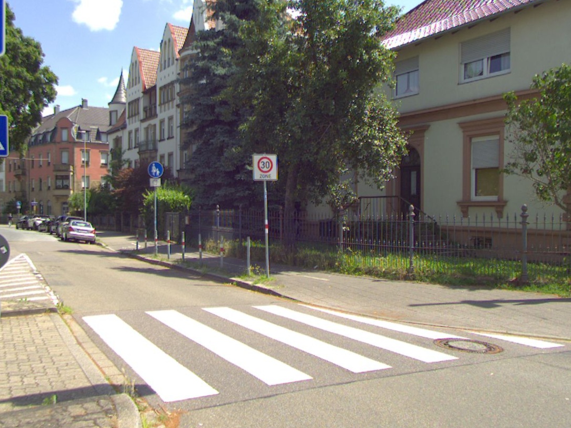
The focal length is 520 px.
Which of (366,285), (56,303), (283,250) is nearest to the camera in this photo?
(56,303)

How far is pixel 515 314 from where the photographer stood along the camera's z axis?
9006 mm

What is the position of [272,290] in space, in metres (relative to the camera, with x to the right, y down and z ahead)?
(-0.29, 1.53, 10.98)

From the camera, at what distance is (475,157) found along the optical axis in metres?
18.1

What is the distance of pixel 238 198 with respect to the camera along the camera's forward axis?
22.1 metres

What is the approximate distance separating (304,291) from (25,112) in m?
36.3

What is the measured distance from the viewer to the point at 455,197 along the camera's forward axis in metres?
18.5

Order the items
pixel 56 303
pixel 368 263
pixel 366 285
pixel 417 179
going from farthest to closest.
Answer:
pixel 417 179
pixel 368 263
pixel 366 285
pixel 56 303

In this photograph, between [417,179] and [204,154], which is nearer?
[417,179]

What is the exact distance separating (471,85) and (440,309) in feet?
35.2

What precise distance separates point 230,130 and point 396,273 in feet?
39.8

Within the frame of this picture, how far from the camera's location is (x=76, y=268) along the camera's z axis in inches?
583

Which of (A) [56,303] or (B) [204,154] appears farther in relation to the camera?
(B) [204,154]

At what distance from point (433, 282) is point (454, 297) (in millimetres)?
1361

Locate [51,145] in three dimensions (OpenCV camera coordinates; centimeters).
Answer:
(-3326, -949, 7094)

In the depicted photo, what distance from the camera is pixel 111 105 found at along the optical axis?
197ft

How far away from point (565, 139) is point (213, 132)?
1337cm

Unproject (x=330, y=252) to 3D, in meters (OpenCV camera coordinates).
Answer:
(1.35, 1.15, 16.70)

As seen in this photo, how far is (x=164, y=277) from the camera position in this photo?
12841mm

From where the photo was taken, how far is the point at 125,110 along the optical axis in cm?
5570

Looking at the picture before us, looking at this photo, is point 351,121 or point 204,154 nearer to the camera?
point 351,121

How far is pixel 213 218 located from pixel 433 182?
894 centimetres

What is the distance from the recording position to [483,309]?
9282 mm
